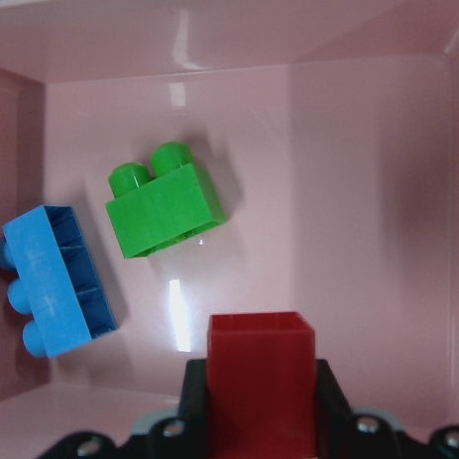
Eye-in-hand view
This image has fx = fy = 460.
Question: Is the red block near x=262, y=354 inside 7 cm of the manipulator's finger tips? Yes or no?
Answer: Yes.

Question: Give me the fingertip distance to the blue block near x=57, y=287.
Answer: I'd put it at 18.8 cm.

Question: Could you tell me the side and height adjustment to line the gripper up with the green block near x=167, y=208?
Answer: The offset is 4.6 cm left and 5.1 cm up.

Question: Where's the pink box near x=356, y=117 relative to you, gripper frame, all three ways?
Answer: Looks like 7.0 cm right, 10.7 cm up and 13.7 cm forward.

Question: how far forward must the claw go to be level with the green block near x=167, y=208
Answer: 12.8 cm forward.

